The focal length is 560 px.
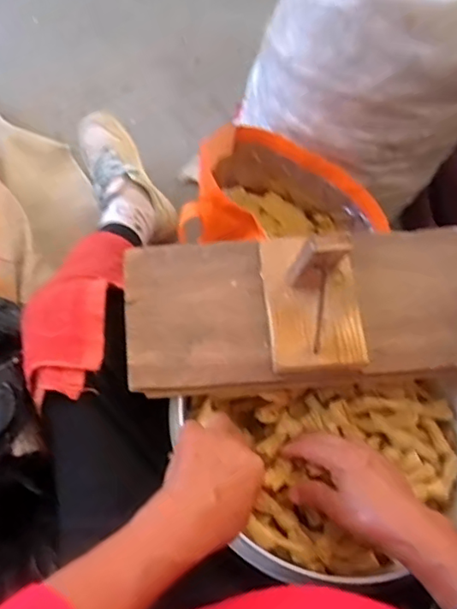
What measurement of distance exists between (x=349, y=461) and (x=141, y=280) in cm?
26.5

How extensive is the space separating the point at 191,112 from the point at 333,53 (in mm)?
476

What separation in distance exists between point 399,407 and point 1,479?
1.368ft

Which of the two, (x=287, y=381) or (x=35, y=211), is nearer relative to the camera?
(x=287, y=381)

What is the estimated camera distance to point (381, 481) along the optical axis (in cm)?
51.3

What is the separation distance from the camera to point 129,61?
3.595 feet

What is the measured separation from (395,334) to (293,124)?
343 millimetres

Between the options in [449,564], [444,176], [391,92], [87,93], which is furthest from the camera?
[87,93]

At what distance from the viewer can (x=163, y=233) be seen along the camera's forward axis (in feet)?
2.953

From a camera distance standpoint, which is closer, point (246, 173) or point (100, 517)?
point (100, 517)

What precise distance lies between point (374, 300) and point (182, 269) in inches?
7.85

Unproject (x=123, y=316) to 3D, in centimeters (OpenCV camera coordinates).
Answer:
(-10.7, 1.1, 56.4)

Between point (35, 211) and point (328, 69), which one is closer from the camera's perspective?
point (328, 69)

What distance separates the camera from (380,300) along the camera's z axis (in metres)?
0.596

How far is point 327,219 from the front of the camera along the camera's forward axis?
78.8 centimetres

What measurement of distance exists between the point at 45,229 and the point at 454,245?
0.670 m

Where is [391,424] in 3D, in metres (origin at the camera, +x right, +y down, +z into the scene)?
(0.168, 0.124, 0.614)

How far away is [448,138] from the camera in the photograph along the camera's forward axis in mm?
748

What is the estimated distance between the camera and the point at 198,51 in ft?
3.765

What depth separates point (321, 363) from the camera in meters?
0.546

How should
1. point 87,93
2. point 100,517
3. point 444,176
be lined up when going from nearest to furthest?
point 100,517, point 444,176, point 87,93

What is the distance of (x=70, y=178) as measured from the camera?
0.992m

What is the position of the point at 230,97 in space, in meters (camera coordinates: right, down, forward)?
(0.002, -0.408, 1.089)
